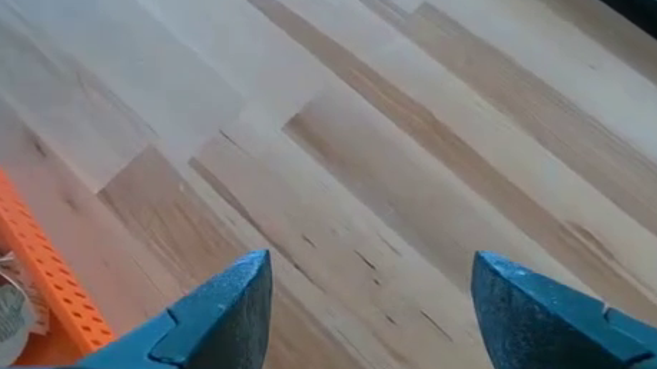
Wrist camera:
measured depth of the surface at (425, 228) (centimeters) ... 23
further back: the surface at (209, 268) or the surface at (199, 346) ... surface at (209, 268)
the surface at (563, 359) z-depth (centimeters) ... 7
deeper of the surface at (408, 106) and the surface at (440, 339) ... surface at (408, 106)
real distance the surface at (209, 268) to the surface at (408, 106) (centimeters) ... 13
